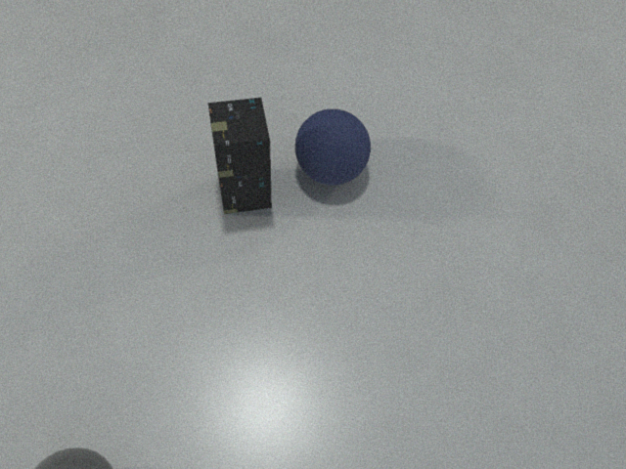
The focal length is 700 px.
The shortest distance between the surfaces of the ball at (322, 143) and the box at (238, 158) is 2 cm.
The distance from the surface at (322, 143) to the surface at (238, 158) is 7 cm.
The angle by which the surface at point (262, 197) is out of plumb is 0°.
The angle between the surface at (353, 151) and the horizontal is 50°.
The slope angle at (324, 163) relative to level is 64°.
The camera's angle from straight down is 29°.
